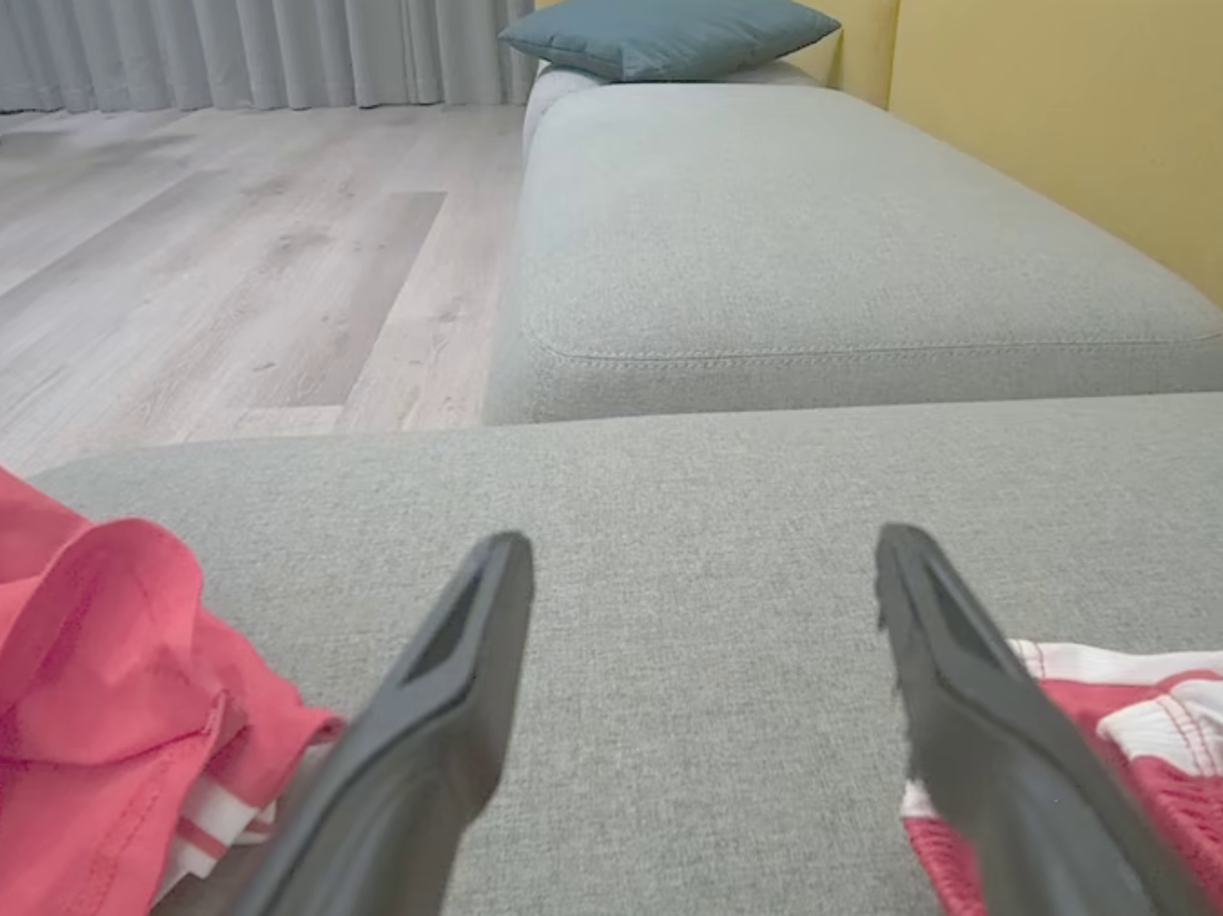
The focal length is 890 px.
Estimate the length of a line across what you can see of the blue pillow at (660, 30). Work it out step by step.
Actual size ≈ 63.0 cm
Edges: (505, 30), (831, 30)
Apparent size = 831 − 505 = 326 px
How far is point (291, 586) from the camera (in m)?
0.30
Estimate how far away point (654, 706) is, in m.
0.25
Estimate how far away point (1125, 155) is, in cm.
85.3
